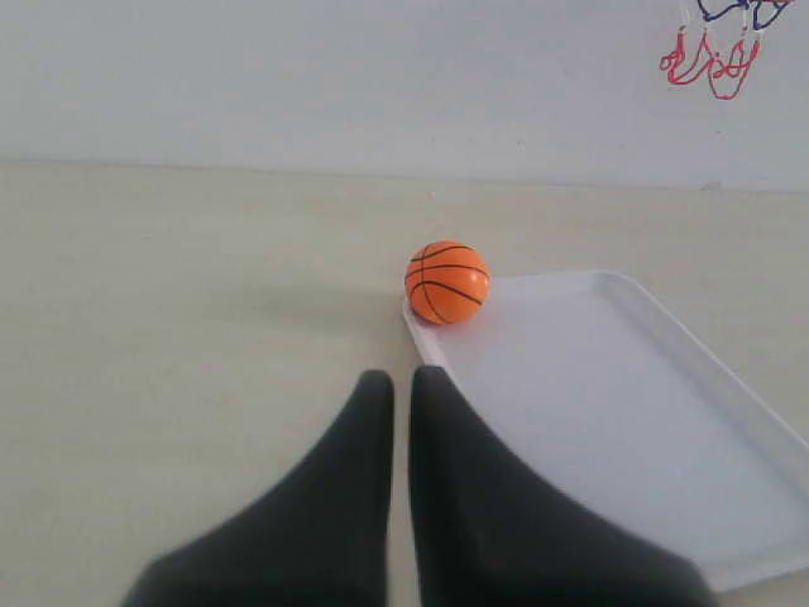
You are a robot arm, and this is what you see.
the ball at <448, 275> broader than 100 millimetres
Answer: No
